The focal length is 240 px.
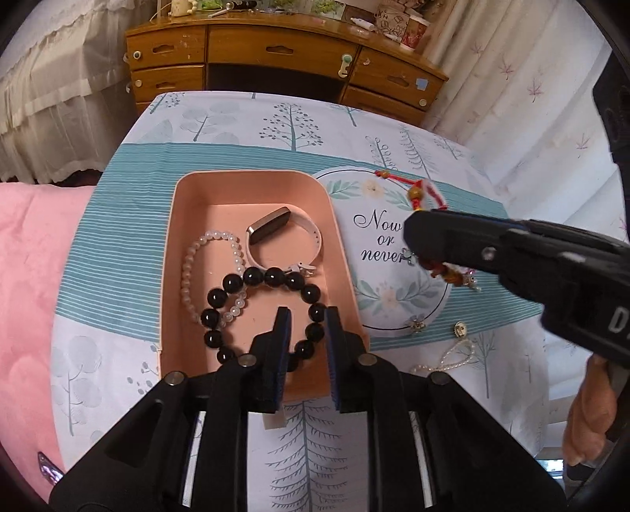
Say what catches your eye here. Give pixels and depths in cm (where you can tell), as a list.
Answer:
- white band watch (283, 236)
- black bead bracelet (262, 311)
- pearl bracelet (208, 272)
- pink tray (173, 244): 15.9 cm

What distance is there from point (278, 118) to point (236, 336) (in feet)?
0.962

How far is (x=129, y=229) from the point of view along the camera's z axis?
18.9cm

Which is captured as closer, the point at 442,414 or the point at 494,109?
the point at 442,414

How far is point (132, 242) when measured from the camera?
18.5 centimetres

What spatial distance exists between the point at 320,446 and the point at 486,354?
0.697 feet

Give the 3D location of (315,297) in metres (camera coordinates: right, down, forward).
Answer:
(0.005, 0.039, 0.185)

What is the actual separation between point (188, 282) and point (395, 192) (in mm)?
256

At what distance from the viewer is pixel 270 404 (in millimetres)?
65

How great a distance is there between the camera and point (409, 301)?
0.220 metres

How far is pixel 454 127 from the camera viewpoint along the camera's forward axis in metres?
0.642

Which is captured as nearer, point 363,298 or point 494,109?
point 363,298

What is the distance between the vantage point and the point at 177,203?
0.170 meters

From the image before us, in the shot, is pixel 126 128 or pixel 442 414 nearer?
pixel 442 414

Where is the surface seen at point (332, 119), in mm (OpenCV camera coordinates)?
(38, -202, 343)

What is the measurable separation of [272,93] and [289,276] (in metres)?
0.802

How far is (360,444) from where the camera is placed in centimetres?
14.7

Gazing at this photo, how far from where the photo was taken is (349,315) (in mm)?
164
